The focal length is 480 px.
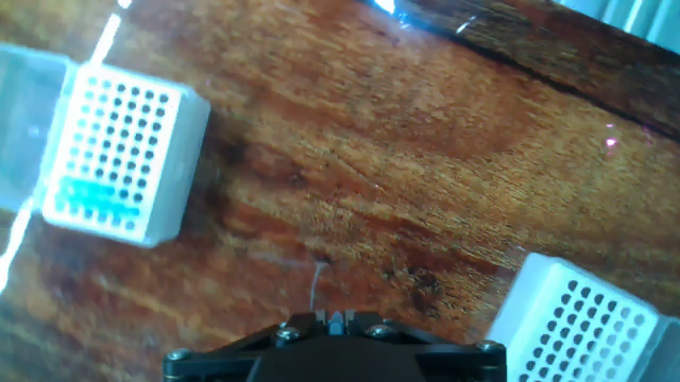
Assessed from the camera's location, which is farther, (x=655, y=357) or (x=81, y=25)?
(x=81, y=25)

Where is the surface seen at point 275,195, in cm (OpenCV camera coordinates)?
(-5.7, 0.8, 40.1)

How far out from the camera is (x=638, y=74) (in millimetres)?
381

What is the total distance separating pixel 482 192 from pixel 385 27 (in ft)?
0.514

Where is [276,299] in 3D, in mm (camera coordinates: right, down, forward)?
(-56, 95, 403)

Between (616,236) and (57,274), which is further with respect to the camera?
(57,274)

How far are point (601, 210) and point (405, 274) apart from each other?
0.538 ft

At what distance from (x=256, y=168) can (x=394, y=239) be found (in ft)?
0.425

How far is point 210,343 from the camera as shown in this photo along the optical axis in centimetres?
40.7

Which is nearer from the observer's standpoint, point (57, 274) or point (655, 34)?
point (655, 34)

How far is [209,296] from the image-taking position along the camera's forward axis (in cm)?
40.6

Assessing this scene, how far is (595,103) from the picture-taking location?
1.257ft

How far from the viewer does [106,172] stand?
34.6cm

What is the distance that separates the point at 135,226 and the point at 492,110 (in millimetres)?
287

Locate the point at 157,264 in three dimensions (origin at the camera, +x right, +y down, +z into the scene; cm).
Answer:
(-15.7, 6.6, 40.9)

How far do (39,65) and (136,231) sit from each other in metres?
0.187

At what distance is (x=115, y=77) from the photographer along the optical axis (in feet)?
1.129

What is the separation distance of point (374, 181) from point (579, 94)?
0.177 metres

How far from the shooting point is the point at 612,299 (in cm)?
32.8

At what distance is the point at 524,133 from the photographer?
0.387m

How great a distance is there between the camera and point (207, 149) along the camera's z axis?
0.404 m
